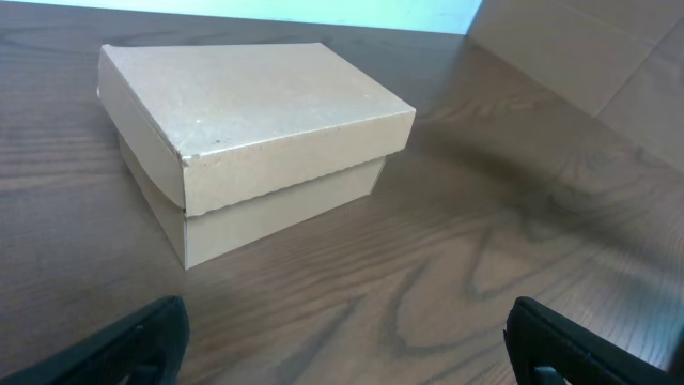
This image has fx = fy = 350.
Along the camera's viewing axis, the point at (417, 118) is 52.5 centimeters out.
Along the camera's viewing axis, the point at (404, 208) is 36.5 centimeters out.
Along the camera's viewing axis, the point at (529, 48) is 87.6 centimeters out.
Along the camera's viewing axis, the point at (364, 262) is 29.8 centimeters out.
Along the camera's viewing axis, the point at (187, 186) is 18.5 centimeters out.
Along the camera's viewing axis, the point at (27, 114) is 30.4 centimeters out.
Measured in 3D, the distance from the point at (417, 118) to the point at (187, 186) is 40.7 centimeters.
